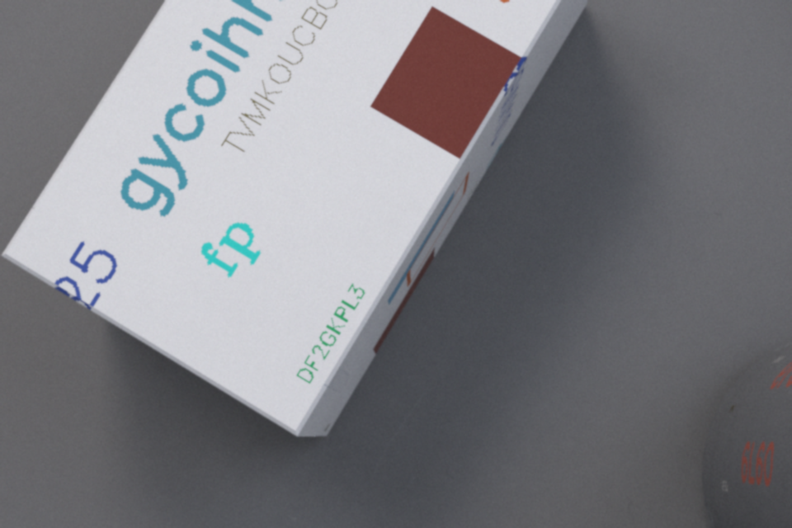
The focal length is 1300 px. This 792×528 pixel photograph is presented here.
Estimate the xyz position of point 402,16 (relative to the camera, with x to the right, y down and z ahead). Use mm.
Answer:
(1, -49, 258)

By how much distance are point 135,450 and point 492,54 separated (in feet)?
0.468

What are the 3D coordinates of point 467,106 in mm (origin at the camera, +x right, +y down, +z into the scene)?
(14, -31, 256)

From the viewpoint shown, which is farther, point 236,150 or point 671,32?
point 671,32

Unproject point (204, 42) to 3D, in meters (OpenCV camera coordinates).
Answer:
(-0.038, -0.044, 0.258)

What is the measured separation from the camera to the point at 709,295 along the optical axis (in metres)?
0.332

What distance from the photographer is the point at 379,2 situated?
0.849ft

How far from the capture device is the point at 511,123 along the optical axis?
324 mm

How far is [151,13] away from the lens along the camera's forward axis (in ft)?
1.129

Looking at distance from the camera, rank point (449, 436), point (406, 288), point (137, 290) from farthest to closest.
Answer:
point (449, 436), point (406, 288), point (137, 290)

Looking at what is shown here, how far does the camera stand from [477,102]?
25.6 cm

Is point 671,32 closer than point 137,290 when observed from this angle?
No

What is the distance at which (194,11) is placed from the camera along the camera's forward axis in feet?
0.851

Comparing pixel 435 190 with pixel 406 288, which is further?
pixel 406 288

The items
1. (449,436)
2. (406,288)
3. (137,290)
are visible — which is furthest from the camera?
(449,436)

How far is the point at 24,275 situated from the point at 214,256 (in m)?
0.103

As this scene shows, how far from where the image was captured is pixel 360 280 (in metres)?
0.252

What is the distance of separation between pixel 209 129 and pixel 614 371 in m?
0.130

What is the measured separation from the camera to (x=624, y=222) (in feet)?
1.098

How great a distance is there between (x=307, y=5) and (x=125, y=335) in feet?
0.375

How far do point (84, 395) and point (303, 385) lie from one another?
0.103 meters

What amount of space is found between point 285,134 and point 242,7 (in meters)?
0.027

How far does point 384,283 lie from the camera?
252 millimetres
